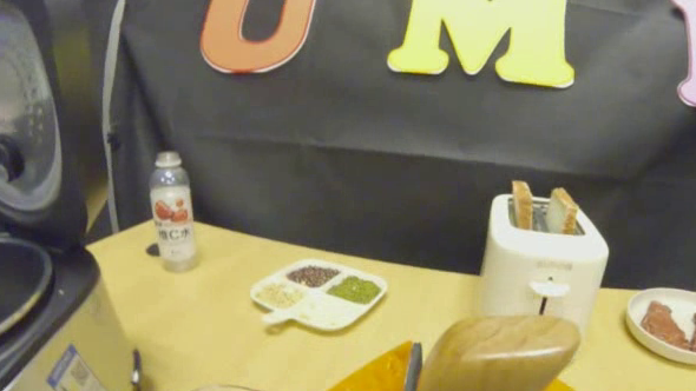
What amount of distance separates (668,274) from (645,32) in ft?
1.842

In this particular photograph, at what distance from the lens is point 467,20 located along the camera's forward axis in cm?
62.3

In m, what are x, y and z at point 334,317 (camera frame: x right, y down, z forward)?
(-0.022, 0.163, 0.436)

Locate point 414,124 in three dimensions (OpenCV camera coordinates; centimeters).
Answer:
(11.7, -14.7, 67.4)

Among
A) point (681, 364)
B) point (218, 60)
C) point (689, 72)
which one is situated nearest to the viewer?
point (681, 364)

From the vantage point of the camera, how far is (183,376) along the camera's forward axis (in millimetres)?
319

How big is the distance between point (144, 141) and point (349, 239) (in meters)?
0.536

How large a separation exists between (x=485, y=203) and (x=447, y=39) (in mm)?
357

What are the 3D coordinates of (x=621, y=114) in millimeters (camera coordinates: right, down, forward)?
(480, -172, 543)

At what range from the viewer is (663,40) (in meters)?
0.484

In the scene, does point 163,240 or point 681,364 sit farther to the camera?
point 163,240

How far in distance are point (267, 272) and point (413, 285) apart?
0.225 meters

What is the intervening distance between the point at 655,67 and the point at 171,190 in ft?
2.820

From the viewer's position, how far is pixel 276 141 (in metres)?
0.748

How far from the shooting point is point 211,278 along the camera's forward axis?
1.789 ft

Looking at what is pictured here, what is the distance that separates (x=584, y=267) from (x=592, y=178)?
37.3 centimetres

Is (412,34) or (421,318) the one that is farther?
(412,34)

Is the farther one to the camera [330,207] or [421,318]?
[330,207]

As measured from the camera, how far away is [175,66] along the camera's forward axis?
28.13 inches

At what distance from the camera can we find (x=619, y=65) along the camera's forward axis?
0.530 metres

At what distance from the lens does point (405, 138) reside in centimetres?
68.2

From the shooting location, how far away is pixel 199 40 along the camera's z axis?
0.707 m

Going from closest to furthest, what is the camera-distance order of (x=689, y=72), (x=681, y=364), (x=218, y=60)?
(x=681, y=364) < (x=689, y=72) < (x=218, y=60)
